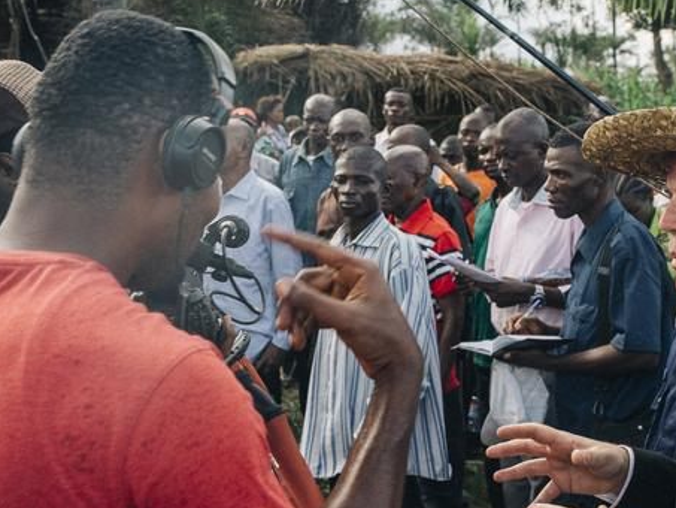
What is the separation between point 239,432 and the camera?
4.29 ft

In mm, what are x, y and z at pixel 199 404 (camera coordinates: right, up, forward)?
(-163, -178, 1287)

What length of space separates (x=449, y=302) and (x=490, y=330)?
1219mm

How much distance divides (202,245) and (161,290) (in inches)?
24.5

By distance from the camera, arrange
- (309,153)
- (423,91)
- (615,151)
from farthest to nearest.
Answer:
(423,91), (309,153), (615,151)

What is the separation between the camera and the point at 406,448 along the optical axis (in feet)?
5.13

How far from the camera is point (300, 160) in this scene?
28.1ft

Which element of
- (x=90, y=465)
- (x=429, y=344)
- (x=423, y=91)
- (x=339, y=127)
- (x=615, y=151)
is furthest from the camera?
(x=423, y=91)

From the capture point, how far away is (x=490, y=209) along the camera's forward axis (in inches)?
265

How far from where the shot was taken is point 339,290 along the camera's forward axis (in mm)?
1666

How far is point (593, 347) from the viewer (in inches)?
170

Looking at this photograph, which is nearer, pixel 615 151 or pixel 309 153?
pixel 615 151

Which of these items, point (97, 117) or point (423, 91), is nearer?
point (97, 117)

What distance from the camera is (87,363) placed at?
130 centimetres

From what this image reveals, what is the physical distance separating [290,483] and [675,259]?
0.85 meters

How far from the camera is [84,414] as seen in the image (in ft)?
4.20

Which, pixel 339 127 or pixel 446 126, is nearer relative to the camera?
pixel 339 127

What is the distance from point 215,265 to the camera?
245 cm

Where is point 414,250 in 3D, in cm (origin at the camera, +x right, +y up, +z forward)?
(32, 2, 458)

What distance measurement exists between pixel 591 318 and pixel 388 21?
38.3m

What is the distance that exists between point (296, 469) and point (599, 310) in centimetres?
253

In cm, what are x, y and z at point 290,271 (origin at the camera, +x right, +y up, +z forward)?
(-23, -9, 534)

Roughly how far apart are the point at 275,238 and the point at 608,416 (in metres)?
2.99
